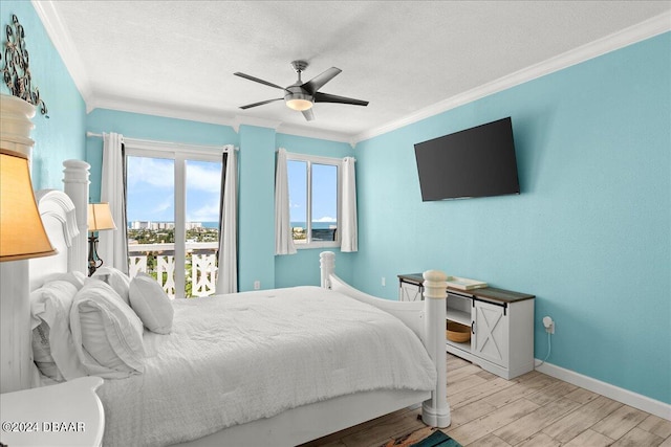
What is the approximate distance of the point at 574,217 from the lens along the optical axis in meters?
2.94

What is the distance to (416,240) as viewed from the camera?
4570 millimetres

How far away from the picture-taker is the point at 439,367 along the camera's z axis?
228cm

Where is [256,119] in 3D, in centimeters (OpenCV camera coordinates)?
(-105, -138, 471)

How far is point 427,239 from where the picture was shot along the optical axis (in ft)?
14.5

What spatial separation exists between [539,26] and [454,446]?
9.30ft

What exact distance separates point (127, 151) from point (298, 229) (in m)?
2.49

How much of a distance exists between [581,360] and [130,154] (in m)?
5.09

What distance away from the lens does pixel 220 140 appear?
471 centimetres

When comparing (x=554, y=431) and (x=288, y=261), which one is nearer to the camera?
(x=554, y=431)

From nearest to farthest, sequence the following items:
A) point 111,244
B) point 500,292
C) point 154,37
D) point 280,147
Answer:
point 154,37, point 500,292, point 111,244, point 280,147

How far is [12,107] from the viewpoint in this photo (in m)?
0.93

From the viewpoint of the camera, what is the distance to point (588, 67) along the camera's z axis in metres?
2.83

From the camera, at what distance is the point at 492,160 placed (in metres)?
3.43

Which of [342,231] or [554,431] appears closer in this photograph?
[554,431]

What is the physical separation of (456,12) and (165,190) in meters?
3.82

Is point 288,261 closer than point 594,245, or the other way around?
point 594,245

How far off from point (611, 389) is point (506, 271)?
118 cm

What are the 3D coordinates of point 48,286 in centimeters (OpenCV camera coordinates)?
(-143, 31, 177)

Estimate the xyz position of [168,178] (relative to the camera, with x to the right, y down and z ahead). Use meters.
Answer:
(-2.14, -0.58, 4.54)

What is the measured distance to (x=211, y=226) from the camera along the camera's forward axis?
187 inches

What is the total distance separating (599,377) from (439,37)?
9.53 ft

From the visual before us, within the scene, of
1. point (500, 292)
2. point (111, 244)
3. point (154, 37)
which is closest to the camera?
point (154, 37)
